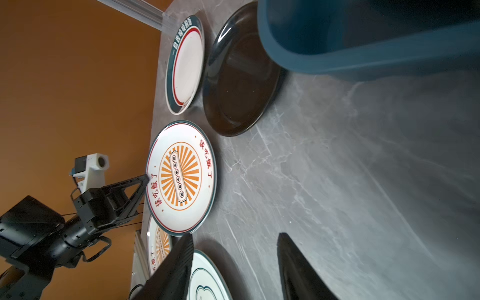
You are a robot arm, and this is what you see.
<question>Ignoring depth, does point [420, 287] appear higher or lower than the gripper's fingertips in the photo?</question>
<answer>lower</answer>
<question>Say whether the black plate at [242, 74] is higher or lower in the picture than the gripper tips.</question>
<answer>higher</answer>
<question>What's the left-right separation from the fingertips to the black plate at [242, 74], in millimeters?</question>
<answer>14 mm right</answer>
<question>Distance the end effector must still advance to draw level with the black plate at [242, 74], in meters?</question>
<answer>roughly 0.178 m</answer>
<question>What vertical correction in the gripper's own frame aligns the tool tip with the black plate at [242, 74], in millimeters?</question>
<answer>66 mm up</answer>
